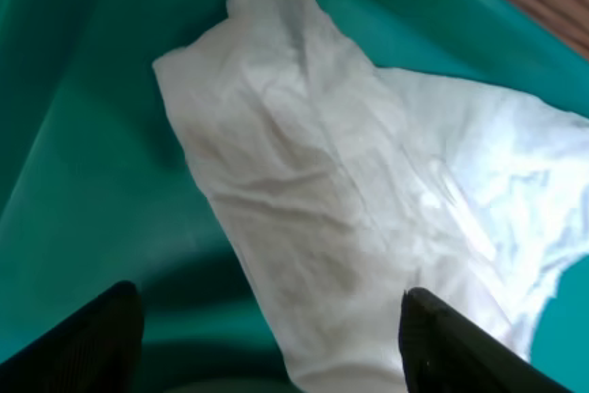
forward gap from fingertips along the gripper's pointing direction to the teal tray at (59, 208) (centimeters):
3.0
gripper-frame vertical shift to the teal tray at (59, 208) (centimeters):
0.5 up
L/R offset from the jaws to the teal tray at (59, 208) (centimeters):
5.7 left
